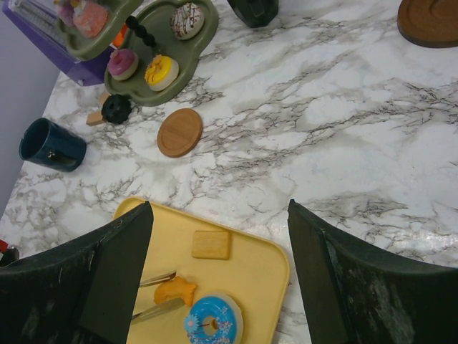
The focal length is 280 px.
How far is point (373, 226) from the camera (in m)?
0.305
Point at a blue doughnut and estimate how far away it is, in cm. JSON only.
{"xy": [213, 306], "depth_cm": 32.3}
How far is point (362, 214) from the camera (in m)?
0.315
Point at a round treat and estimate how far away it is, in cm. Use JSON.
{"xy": [187, 21], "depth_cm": 52.5}
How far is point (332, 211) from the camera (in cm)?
33.1
